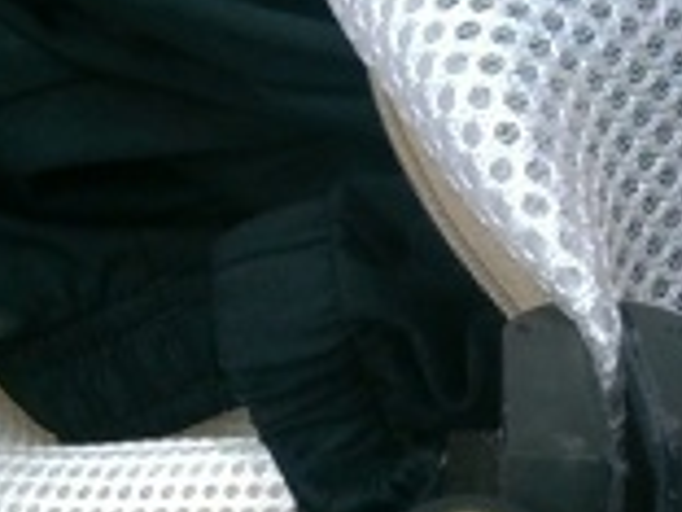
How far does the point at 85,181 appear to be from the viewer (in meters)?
0.235

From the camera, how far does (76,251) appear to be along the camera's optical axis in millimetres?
234

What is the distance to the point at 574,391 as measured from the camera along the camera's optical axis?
0.082m

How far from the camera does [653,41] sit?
5.09 inches

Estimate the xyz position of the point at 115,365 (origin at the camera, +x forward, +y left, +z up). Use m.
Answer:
(0.219, 0.048, -0.024)

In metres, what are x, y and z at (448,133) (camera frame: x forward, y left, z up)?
(0.105, -0.012, 0.013)

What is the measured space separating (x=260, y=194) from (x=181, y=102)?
2.8 cm

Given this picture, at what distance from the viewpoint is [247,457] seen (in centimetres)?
18.8

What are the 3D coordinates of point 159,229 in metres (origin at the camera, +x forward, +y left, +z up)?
(0.233, 0.041, 0.006)

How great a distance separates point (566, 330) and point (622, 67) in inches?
1.81

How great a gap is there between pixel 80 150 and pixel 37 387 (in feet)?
0.178

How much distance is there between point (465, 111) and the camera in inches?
4.13

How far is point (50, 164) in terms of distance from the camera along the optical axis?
0.766 feet

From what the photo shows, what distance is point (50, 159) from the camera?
0.234 metres

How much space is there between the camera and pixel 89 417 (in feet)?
0.697
